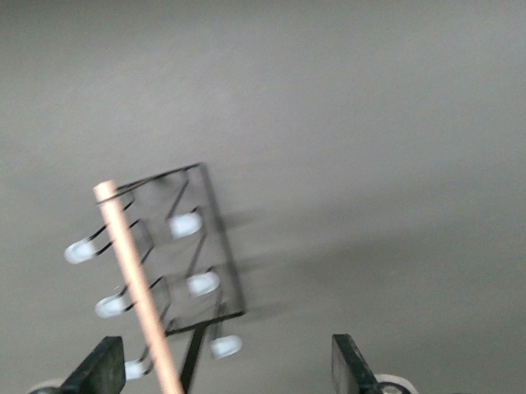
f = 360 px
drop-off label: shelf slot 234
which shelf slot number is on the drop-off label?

the label says slot 234.

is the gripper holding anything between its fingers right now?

no, there's nothing held between the two fingers.

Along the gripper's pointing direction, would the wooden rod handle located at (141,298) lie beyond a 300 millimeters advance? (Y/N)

N.

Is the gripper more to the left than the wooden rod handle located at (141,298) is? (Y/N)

N.

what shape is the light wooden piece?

it's a long, straight, thin rod.

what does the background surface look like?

a plain grey surface

